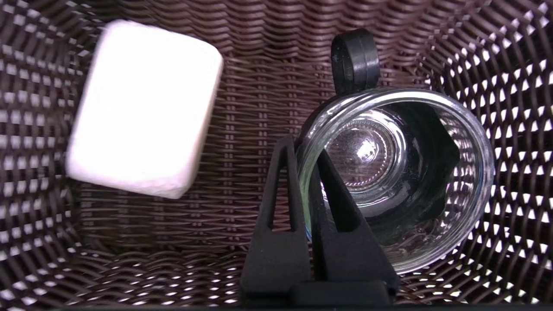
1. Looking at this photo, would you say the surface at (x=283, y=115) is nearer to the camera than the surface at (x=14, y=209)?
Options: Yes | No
No
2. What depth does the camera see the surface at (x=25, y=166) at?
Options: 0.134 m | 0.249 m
0.134 m
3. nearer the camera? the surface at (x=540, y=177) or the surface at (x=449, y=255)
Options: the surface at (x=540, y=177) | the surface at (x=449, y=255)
the surface at (x=540, y=177)
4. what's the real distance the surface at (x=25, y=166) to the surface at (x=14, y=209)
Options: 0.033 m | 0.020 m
0.020 m
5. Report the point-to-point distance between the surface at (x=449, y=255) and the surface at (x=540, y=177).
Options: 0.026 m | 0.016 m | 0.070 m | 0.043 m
0.070 m
